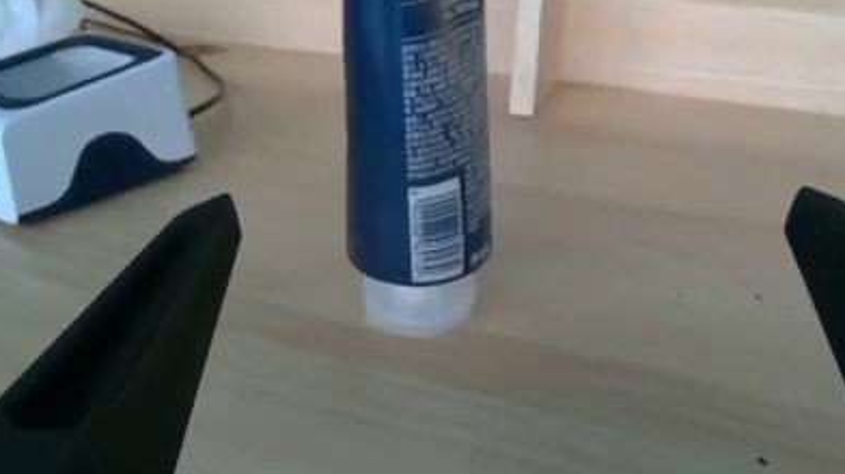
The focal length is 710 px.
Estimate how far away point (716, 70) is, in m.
0.516
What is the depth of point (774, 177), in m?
0.416
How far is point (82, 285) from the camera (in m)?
0.300
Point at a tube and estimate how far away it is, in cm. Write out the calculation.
Location: (417, 93)
Edges: (346, 72), (486, 68)
Span in the image = sqrt((486 - 346)**2 + (72 - 68)**2) = 140 px
Actual span ~ 4.7 cm
Depth = focal length * actual span / span in the image = 710 * 4.7 / 140 = 23.8 cm
